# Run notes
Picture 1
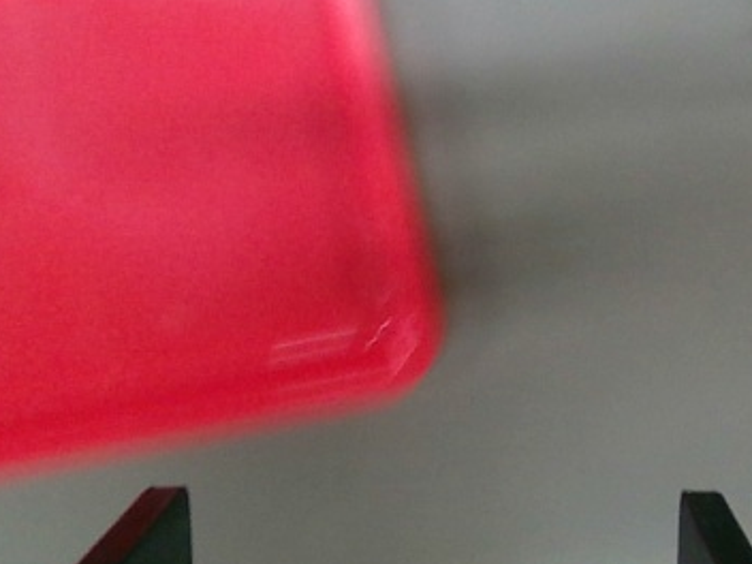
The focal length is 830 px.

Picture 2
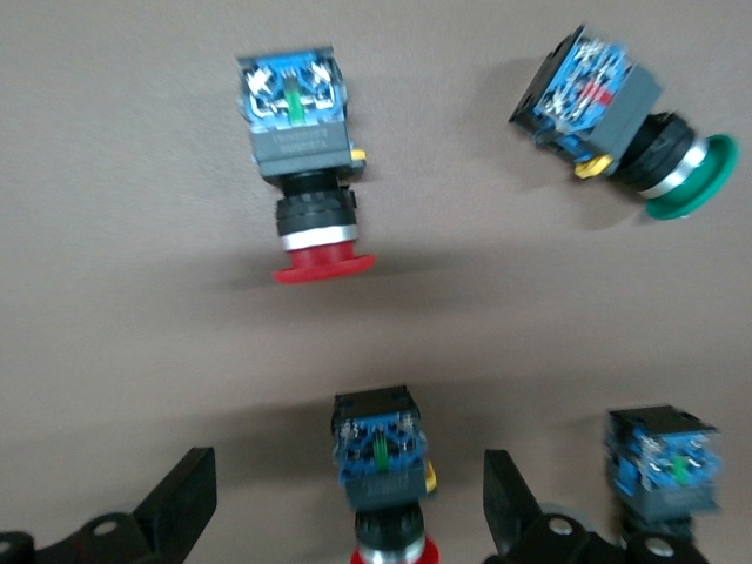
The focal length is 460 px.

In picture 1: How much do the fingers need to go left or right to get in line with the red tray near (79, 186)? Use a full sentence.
The TCP must translate sideways to align with the red tray near (79, 186), by 19.8 centimeters to the left.
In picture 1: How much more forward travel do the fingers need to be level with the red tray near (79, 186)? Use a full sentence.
Looking down the gripper's axis, the fingertips are behind the red tray near (79, 186) by 25.9 centimeters.
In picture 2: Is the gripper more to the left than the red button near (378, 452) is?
Yes.
